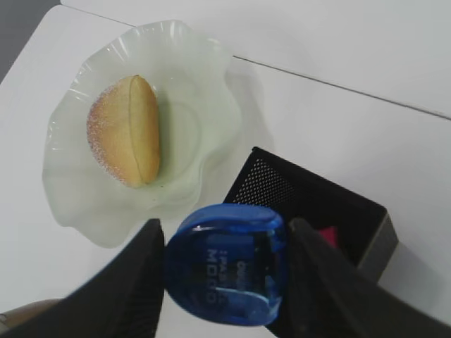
- Which one is closer up, the wavy pale green plate or the blue pencil sharpener?
- The blue pencil sharpener.
- Looking at the bread, how wide is it?
- Roughly 65 mm.
- More than 90 mm wide: is that true of the blue pencil sharpener? (yes/no)
- No.
- What is the Euclidean distance between the bread located at (x=127, y=129) and the blue pencil sharpener located at (x=227, y=263)?
- Roughly 238 mm.
- longest dimension the bread
- Roughly 106 mm.
